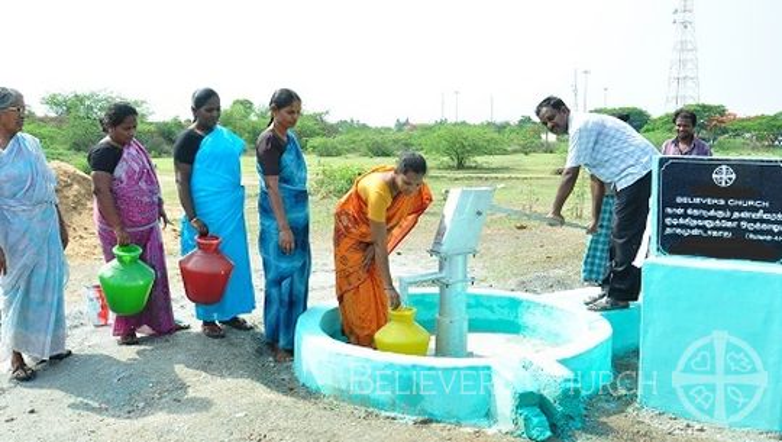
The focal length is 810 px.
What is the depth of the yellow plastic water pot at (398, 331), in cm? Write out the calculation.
Opposite edges: (374, 335), (430, 335)
Real span ≈ 28.9 cm
Span in the image = 430 - 374 = 56 px
Depth = focal length * real span / span in the image = 810 * 28.9 / 56 = 418.0 cm
